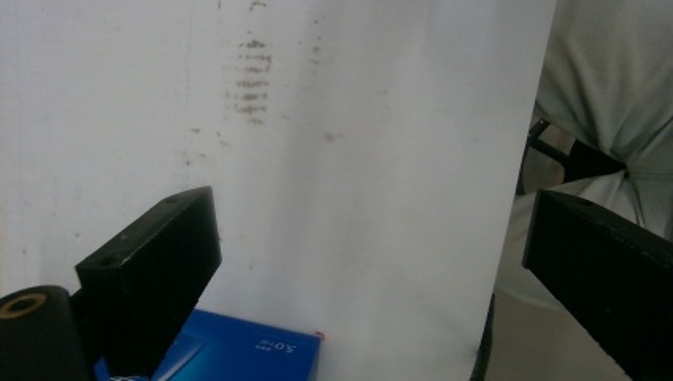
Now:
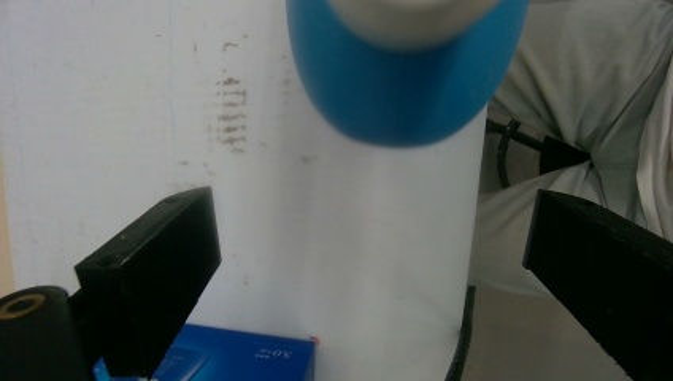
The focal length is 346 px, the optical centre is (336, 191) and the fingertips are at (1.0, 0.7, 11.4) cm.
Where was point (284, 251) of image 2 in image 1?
[296, 236]
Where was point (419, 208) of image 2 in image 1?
[449, 201]
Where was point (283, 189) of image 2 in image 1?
[301, 168]
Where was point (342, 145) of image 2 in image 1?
[370, 122]
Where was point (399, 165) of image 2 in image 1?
[430, 150]
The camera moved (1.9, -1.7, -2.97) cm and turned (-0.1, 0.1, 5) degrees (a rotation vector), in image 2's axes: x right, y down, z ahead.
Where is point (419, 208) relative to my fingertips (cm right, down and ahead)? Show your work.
In image 1: (449, 201)
Lens distortion: small
Without the rotation = (449, 201) rotated by (0.1, -0.1, -5) degrees = (449, 191)
Shift in x = 449 − 419 = 30 px
Pixels from centre = 449 − 336 = 113 px
Depth = (focal length × move right − pixels from centre × move ahead) / shift = (346 × 1.9 − 113 × (-2.97)) / 30 = (657.4 − (-335.61)) / 30 = 993.01 / 30 = 33.1 cm
Right of the camera = (x − centre x) × depth / focal length = (419 − 336) × 33.1 / 346 = 7.9 cm
Down from the camera = (y − centre y) × depth / focal length = (208 − 191) × 33.1 / 346 = 1.6 cm
From the fingertips = (right, down, depth) − fingertips = (7.9, 1.6, 33.1) − (1.0, 0.7, 11.4) = (6.9, 0.9, 21.7) cm
Between the fingers? no
